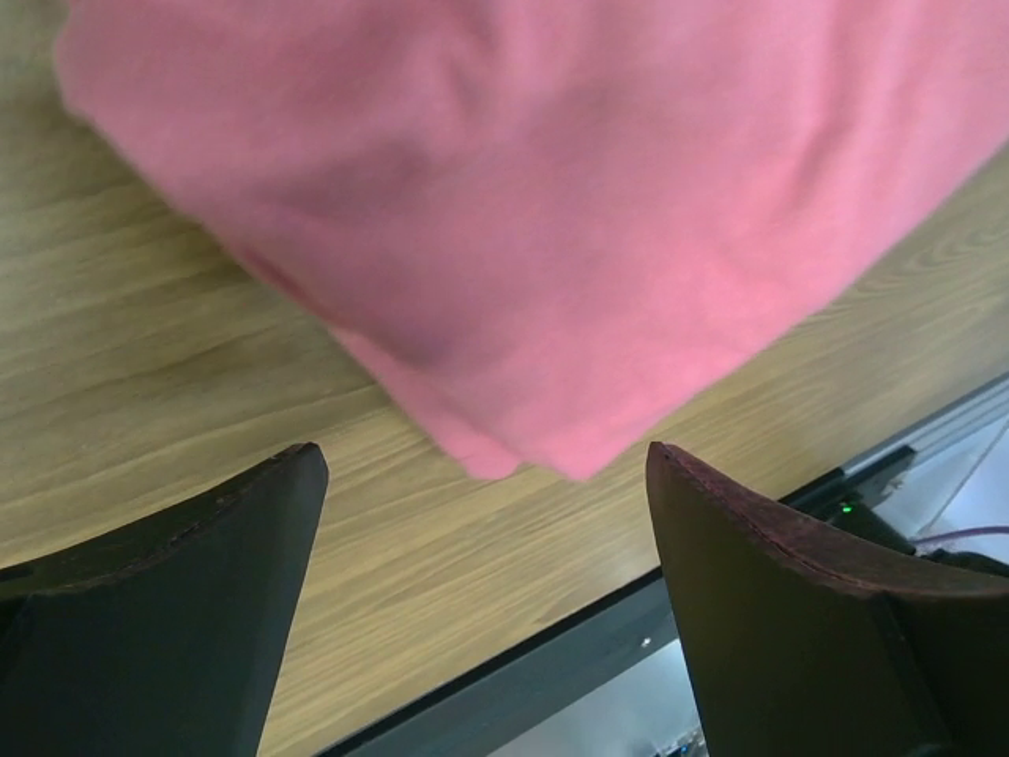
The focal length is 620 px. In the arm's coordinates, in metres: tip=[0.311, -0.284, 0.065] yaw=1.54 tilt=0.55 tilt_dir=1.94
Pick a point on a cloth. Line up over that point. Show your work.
Cloth: pixel (552, 208)
Spot straight below the gripper: (444, 402)
Gap right in the picture ≈ 0.022 m
Gap up in the picture ≈ 0.054 m
Picture right, in the arm's axes = (cos(yaw), sin(yaw)) = (cos(1.54), sin(1.54)) = (0.031, 1.000)
Picture up, in the arm's axes = (-sin(yaw), cos(yaw)) = (-1.000, 0.031)
Move = gap right × picture right + gap up × picture up = 0.022 × (0.031, 1.000) + 0.054 × (-1.000, 0.031) = (-0.053, 0.024) m
New position = tip + move = (0.311, -0.284) + (-0.053, 0.024) = (0.258, -0.260) m
Distance to move = √((-0.053)² + 0.024²) = 0.058 m
Lined up already (within 0.02 m)? 0.058 ≥ 0.02, so no
